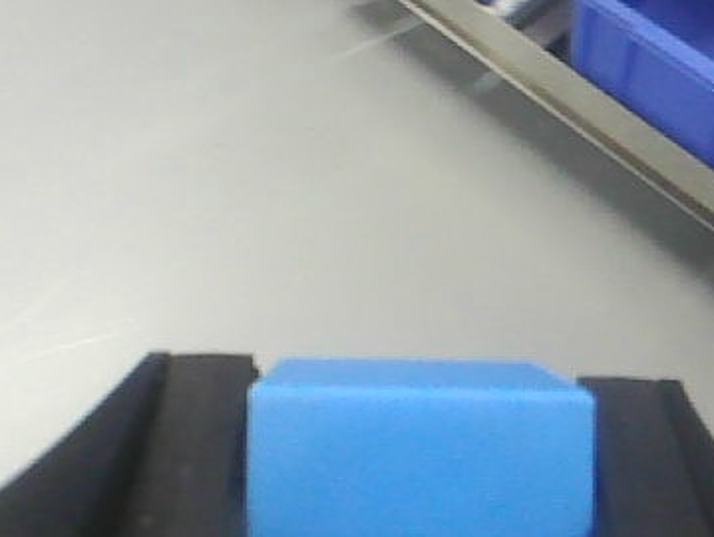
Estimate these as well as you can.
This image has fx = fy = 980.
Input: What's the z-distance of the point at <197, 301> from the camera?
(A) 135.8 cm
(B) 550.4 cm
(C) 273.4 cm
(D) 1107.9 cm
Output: (A) 135.8 cm
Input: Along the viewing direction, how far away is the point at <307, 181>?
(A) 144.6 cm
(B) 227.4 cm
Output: (A) 144.6 cm
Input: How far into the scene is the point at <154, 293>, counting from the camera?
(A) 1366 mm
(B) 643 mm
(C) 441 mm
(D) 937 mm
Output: (A) 1366 mm
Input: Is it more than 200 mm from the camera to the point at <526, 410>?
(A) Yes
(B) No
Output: (B) No
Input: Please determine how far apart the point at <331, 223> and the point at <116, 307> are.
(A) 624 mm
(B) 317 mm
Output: (B) 317 mm
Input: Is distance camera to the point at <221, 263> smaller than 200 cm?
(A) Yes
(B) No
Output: (A) Yes
